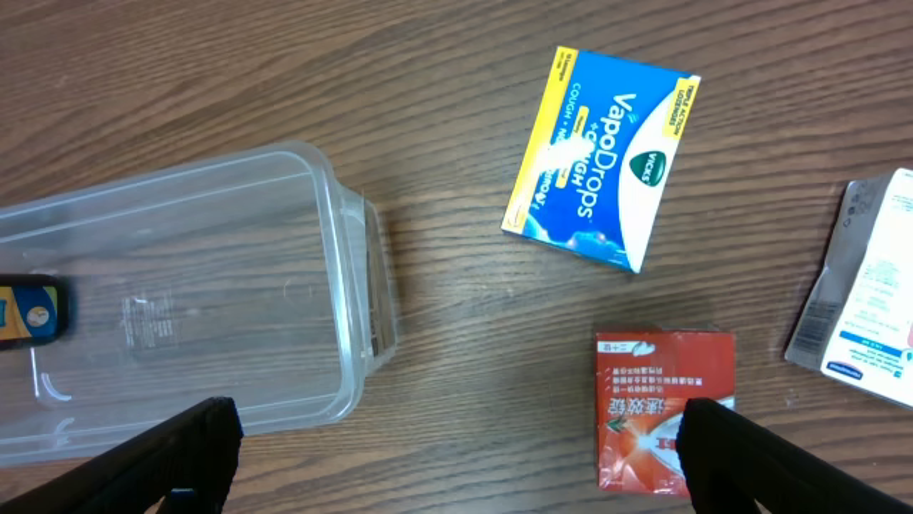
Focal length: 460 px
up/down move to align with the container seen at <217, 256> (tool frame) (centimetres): down: 7
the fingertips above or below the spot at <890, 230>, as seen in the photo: below
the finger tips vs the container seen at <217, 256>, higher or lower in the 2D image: lower
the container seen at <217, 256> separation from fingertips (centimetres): 30
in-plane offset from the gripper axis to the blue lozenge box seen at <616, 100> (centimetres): right: 9 and up: 4
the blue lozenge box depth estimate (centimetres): 26
